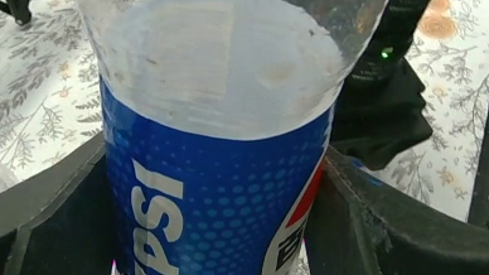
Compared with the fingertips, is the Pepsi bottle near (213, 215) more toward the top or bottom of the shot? bottom
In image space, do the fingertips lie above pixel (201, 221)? yes
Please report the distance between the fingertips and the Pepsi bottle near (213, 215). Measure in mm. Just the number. 53
